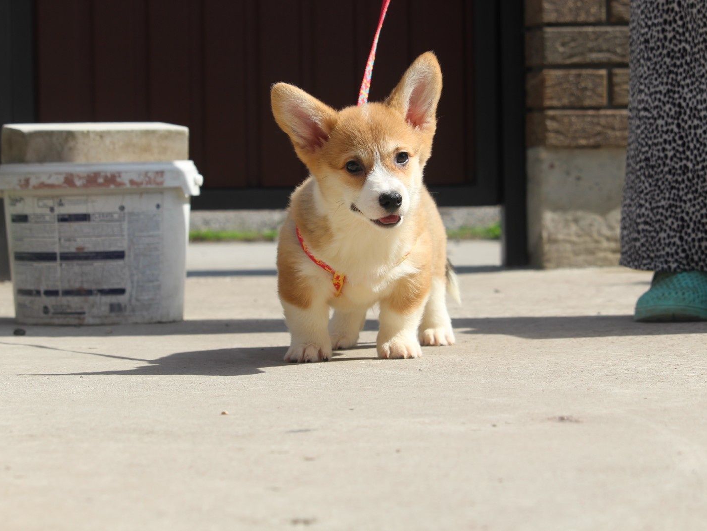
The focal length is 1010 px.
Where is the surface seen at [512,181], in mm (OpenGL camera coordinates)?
(1013, 538, -6466)

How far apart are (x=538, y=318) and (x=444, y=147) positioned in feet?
9.00

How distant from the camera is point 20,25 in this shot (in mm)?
6160

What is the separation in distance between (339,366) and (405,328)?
10.8 inches

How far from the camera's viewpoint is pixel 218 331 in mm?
3865

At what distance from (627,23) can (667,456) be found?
489 cm

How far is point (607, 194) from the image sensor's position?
628 centimetres

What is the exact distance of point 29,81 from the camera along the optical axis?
20.4 ft

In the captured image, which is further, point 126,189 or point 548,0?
point 548,0

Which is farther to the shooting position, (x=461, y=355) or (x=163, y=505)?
(x=461, y=355)

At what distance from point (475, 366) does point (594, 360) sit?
0.34m

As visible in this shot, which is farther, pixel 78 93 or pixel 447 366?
pixel 78 93

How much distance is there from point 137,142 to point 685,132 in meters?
2.11

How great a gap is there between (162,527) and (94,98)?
17.3 feet

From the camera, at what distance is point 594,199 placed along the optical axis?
6286mm

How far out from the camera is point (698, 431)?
6.36 ft

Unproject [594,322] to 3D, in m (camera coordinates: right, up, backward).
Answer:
(0.90, -0.21, -3.81)

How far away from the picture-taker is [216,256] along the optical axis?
8.39 m

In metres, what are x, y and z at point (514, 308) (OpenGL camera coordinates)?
(0.70, -0.19, -4.43)

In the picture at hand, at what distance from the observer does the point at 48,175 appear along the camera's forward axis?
3954 mm

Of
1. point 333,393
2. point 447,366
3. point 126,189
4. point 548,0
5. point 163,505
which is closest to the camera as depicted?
point 163,505

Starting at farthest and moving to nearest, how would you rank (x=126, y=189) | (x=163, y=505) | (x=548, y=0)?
(x=548, y=0), (x=126, y=189), (x=163, y=505)

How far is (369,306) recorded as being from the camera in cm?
309
